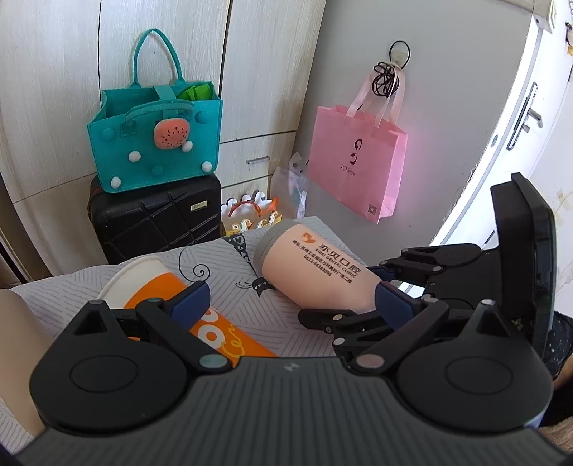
Estimate depth: the pink bag at column 358, row 161. In centimeters, please. Reply in plain English.
Relative to the camera, the pink bag at column 358, row 161 sits at a depth of 72.7 cm.

Say the depth of the surface at column 349, row 108. In centimeters, please. Reply in plain English.
The surface at column 349, row 108 is at a depth of 71.5 cm.

Where along the depth axis is the surface at column 149, row 147, counting from the camera? In centimeters, please. Reply in plain English.
Looking through the camera, the surface at column 149, row 147 is about 49.5 cm away.

Tell me how far into the scene the surface at column 268, row 111 sits, measured from the camera. In centimeters, please. Reply in plain English.
In this image, the depth of the surface at column 268, row 111 is roughly 87.6 cm.

How far from the camera would you say the surface at column 273, row 328 is? In centimeters, please. Reply in plain English.
The surface at column 273, row 328 appears at a camera distance of 22.4 cm.

